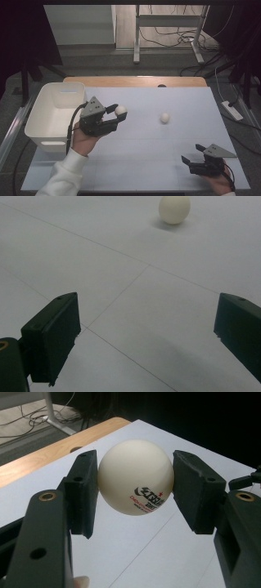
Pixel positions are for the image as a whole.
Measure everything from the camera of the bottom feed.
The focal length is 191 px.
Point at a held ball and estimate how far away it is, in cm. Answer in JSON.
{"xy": [135, 477], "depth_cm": 10.2}
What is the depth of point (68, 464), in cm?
46.4
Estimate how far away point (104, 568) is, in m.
0.28
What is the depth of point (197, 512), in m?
0.09
